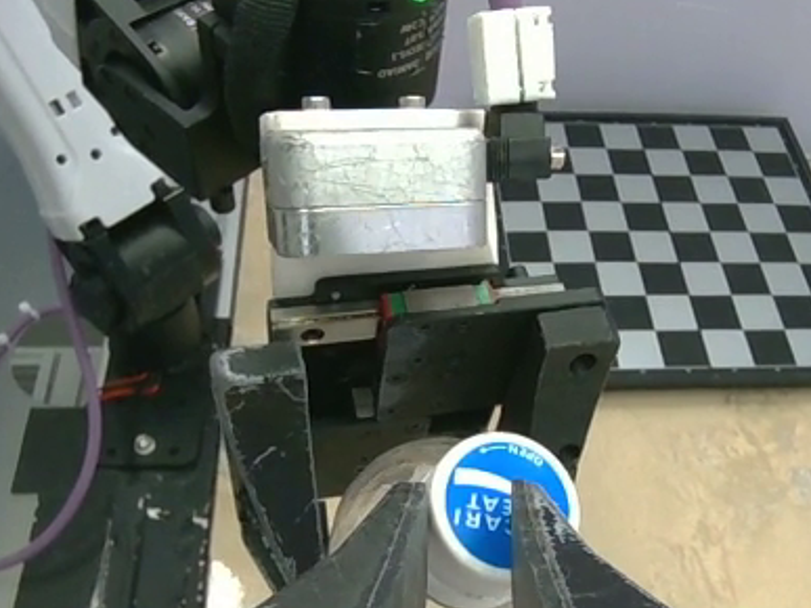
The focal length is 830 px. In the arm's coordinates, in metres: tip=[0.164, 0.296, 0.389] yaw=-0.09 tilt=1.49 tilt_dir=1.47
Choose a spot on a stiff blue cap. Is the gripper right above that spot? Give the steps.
Stiff blue cap: pixel (501, 493)
Going straight down, the gripper lands at: (467, 503)
Offset right in the image ≈ 0.007 m
Offset up in the image ≈ 0.003 m
Image right, in the arm's axes = (cos(yaw), sin(yaw)) = (cos(-0.09), sin(-0.09)) = (0.996, -0.090)
Image up, in the arm's axes = (-sin(yaw), cos(yaw)) = (0.090, 0.996)
Move = offset right × image right + offset up × image up = 0.007 × (0.996, -0.090) + 0.003 × (0.090, 0.996) = (0.007, 0.002) m
Goal = tip + move = (0.164, 0.296) + (0.007, 0.002) = (0.171, 0.298) m
Distance to move = √(0.007² + 0.002²) = 0.007 m
Lined up (within 0.02 m)? 0.007 < 0.02, so yes
